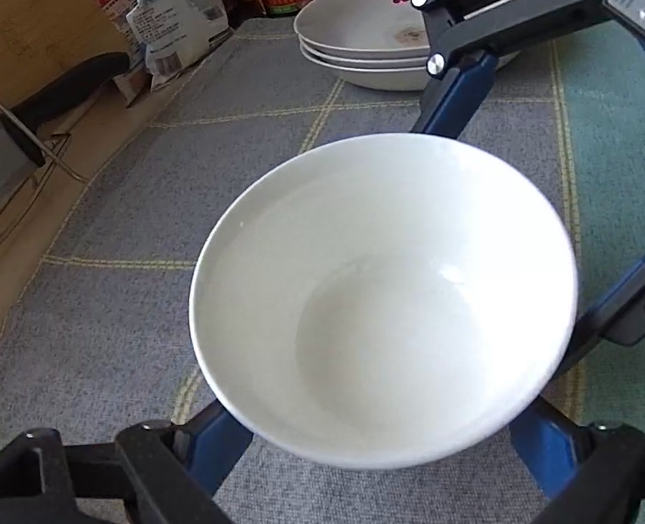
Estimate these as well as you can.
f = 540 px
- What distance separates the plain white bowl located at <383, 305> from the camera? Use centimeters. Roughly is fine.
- 18 centimeters
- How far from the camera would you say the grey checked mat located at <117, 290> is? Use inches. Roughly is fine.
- 11 inches
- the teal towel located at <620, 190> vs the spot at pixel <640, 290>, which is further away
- the teal towel located at <620, 190>
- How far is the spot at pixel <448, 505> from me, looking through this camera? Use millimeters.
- 163 millimeters
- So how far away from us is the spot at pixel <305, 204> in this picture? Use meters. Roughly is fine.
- 0.18 meters
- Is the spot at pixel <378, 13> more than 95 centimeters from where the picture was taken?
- no
